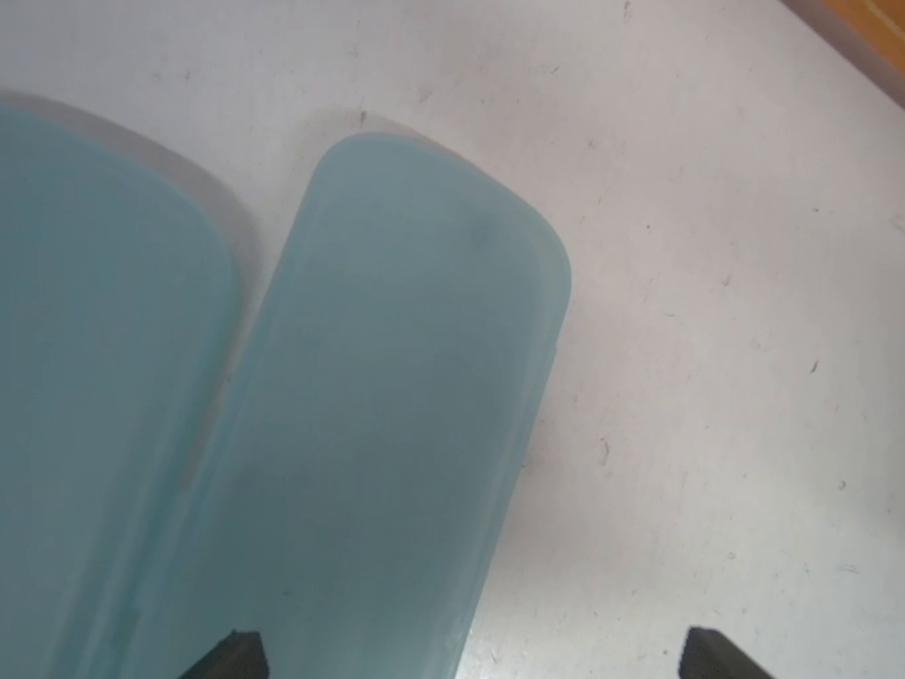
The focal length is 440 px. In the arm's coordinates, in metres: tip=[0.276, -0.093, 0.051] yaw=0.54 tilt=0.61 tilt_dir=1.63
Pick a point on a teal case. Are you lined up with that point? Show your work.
Teal case: at (10, 576)
Spot straight below the gripper: (415, 585)
Error right in the image ≈ -0.094 m
Error up in the image ≈ 0.012 m
Image right, in the arm's axes = (cos(yaw), sin(yaw)) = (cos(0.54), sin(0.54)) = (0.858, 0.514)
Image up, in the arm's axes = (-sin(yaw), cos(yaw)) = (-0.514, 0.858)
Move = error right · image right + error up · image up = -0.094 · (0.858, 0.514) + 0.012 · (-0.514, 0.858) = (-0.087, -0.038) m
Target = tip + move = (0.276, -0.093) + (-0.087, -0.038) = (0.189, -0.131) m
Length of the move = √((-0.087)² + (-0.038)²) = 0.095 m
Lined up (within 0.02 m)? 0.095 ≥ 0.02, so no
